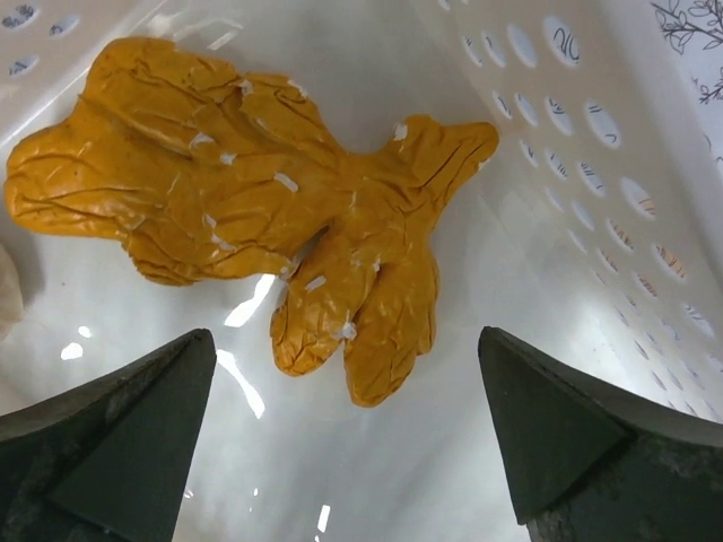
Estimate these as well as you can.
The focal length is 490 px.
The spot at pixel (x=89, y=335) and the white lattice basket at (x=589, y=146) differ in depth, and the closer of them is the white lattice basket at (x=589, y=146).
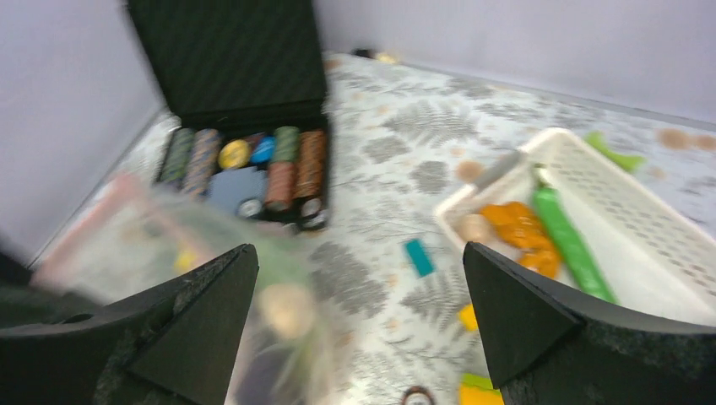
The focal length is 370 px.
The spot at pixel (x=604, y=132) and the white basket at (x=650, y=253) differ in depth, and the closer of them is the white basket at (x=650, y=253).
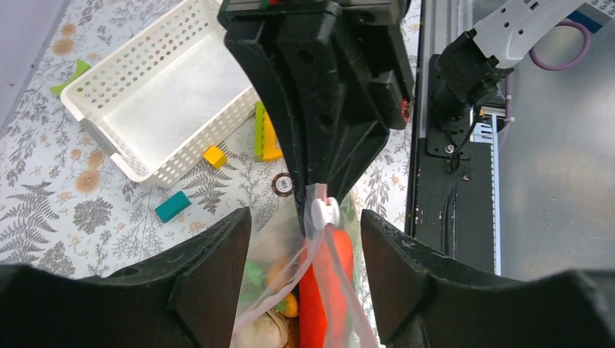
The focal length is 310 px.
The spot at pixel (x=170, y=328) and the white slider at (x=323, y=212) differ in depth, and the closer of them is the spot at pixel (x=170, y=328).
